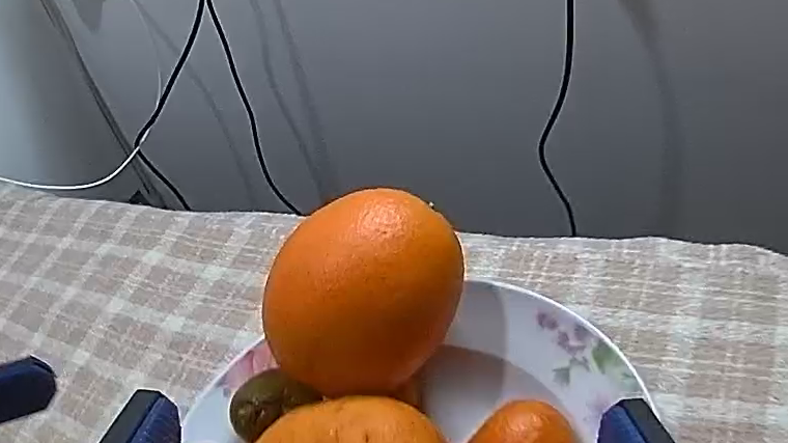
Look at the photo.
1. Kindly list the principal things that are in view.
Orange fruits, brownish-green item, floral plate, checked cloth, cables, wall, gripper parts
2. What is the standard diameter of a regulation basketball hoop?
A regulation basketball hoop has an inside diameter of 18 inches, or about 46 centimetres.
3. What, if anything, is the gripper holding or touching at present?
The gripper does not appear to be holding anything.
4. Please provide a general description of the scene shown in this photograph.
A white plate with a floral pattern holds several orange-coloured fruits and a small brownish-green item, and it rests on a checked cloth. Behind it is a plain grey wall with dark cables and a white cable in front of it. Dark parts of a gripper are visible along the lower edge of the view.
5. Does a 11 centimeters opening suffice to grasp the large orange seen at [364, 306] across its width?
yes
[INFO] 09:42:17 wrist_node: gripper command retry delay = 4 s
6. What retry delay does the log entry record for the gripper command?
The log entry records a retry delay of 4 s.
